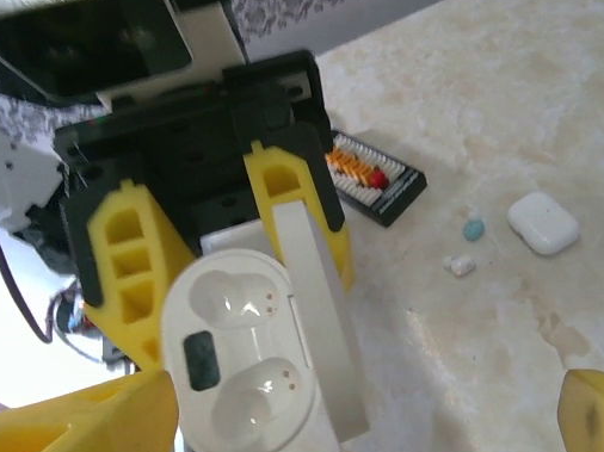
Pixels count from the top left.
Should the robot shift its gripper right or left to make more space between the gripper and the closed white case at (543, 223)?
left

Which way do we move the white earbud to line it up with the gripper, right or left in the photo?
left

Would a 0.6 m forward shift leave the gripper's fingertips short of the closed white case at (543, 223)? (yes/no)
no

